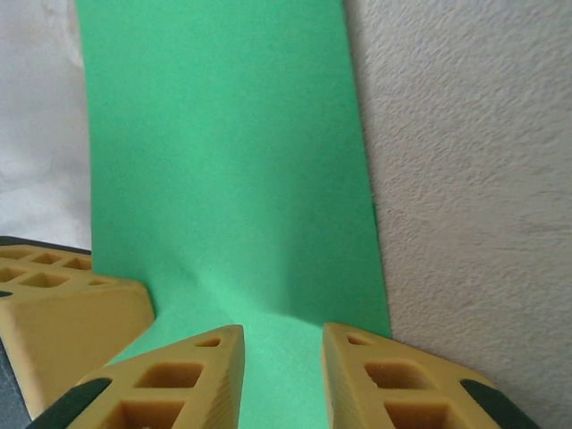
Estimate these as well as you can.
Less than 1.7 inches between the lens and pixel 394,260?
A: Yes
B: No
B
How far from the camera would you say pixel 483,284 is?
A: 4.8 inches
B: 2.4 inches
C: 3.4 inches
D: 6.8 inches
B
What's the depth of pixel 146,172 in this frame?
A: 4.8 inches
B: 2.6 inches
A
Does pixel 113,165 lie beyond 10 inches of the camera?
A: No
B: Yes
A
